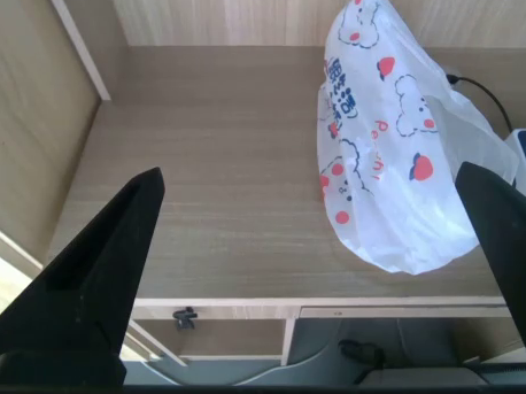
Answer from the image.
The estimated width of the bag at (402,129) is 11.3 inches.
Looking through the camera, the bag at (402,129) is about 16.1 inches away.
